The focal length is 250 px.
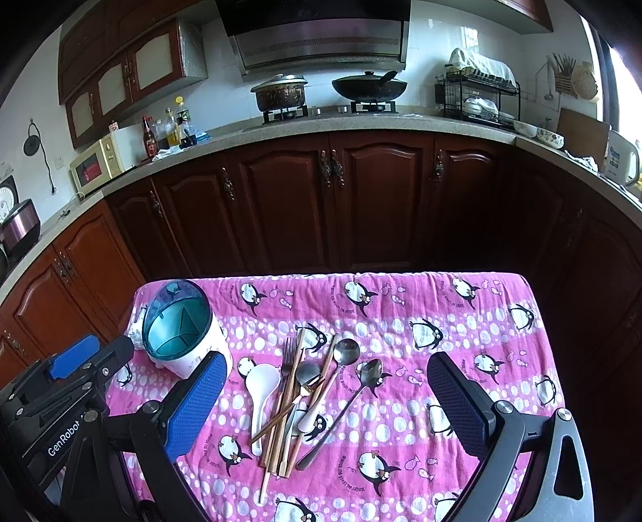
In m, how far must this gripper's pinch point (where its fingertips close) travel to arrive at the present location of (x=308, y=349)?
0.273

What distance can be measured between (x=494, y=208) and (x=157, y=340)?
1.268 metres

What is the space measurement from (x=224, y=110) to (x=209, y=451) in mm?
1579

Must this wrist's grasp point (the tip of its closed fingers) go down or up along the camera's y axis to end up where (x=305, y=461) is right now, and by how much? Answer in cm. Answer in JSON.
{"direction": "down", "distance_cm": 18.6}

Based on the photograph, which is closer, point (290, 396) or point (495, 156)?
point (290, 396)

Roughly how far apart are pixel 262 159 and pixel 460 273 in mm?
792

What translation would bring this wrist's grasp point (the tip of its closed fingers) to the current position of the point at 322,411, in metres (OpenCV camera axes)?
(-0.003, 0.136, 0.180)

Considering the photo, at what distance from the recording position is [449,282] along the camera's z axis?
1.297 ft

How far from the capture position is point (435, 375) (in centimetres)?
10.2

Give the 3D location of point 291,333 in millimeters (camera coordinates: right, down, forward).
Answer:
(-54, 81, 414)

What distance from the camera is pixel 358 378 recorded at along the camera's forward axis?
347mm

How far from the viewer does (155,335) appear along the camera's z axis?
1.009ft

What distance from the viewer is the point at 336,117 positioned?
72.9 centimetres

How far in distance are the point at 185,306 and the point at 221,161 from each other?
0.737m

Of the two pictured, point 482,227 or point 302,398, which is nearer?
point 302,398

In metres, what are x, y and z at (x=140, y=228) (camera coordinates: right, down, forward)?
(-0.962, -0.302, 1.016)

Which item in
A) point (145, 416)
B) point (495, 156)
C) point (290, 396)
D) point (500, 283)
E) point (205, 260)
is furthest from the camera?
point (205, 260)

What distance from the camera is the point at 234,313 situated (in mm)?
439

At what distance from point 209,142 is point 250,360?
33.31 inches

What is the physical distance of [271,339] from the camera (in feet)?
1.344

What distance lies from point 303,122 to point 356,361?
0.783 meters

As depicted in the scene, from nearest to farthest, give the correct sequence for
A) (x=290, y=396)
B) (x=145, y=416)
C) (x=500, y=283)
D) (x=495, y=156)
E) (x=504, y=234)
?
(x=145, y=416) < (x=290, y=396) < (x=500, y=283) < (x=495, y=156) < (x=504, y=234)

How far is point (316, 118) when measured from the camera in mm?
761

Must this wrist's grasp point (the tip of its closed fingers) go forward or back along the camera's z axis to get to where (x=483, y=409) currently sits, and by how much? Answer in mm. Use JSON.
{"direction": "back", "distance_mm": 65}

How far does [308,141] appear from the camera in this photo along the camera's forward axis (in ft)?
2.596

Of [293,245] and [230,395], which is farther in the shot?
[293,245]

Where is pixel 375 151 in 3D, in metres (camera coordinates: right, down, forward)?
(0.191, -0.495, 0.809)
